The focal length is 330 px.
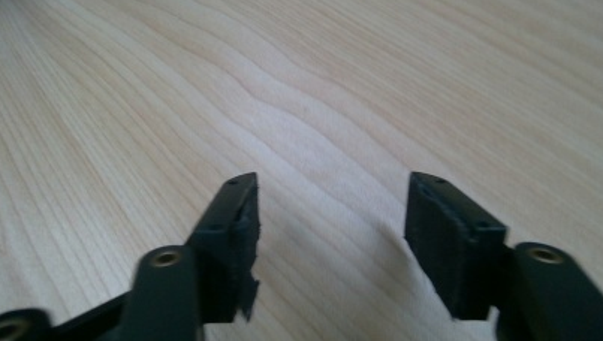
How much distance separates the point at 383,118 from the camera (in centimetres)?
14.1

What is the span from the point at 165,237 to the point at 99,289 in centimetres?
2.6

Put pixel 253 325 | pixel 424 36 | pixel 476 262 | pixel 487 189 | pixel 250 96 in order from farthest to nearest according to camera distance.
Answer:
pixel 424 36
pixel 250 96
pixel 487 189
pixel 253 325
pixel 476 262

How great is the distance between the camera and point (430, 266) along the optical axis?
0.082 m

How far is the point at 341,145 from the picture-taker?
0.441 feet

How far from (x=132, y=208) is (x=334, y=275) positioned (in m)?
0.078

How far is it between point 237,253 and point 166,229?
0.058 m

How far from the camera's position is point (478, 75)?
154mm

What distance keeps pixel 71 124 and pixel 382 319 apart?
146 millimetres

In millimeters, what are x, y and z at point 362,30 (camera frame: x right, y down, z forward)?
(32, -72, 168)

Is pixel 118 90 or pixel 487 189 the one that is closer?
pixel 487 189

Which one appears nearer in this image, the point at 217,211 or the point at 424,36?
the point at 217,211

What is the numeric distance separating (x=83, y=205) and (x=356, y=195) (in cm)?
10.3

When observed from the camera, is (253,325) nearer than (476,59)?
Yes

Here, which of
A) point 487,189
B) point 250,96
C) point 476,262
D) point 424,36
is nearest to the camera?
point 476,262

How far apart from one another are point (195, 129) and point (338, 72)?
2.79 inches

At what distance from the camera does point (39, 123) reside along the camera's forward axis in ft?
0.455

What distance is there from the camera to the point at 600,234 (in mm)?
117

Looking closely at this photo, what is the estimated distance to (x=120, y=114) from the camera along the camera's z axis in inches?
5.56

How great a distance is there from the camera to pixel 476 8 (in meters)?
0.178

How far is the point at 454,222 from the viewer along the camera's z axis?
71mm

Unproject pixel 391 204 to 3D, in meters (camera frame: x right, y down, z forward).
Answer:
(0.034, 0.013, 0.122)

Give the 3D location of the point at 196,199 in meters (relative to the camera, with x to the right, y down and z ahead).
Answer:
(-0.039, 0.011, 0.123)
